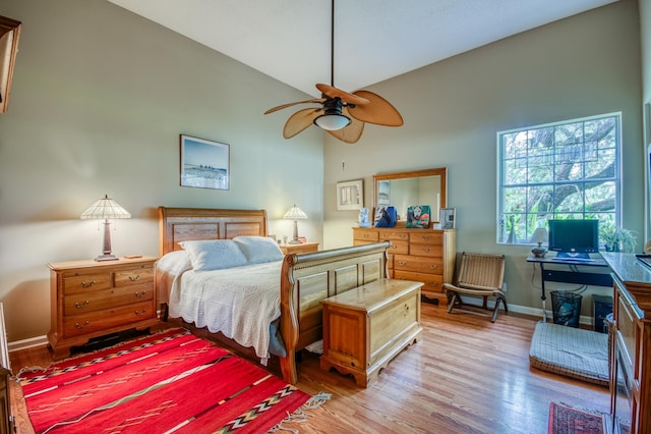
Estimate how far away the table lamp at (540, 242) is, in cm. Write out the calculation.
Opposite edges: (539, 227), (539, 257)
Actual span ≈ 35.8 cm
Span in pixels = 257 - 227 = 30 px
Focal length ≈ 300 px
Distance from the camera = focal length * actual span / span in pixels = 300 * 35.8 / 30 = 358.0 cm
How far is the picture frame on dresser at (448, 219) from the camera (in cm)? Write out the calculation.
Opposite edges: (448, 207), (448, 229)
Actual span ≈ 31.0 cm
Span in pixels = 229 - 207 = 22 px
Distance from the camera = focal length * actual span / span in pixels = 300 * 31.0 / 22 = 422.7 cm
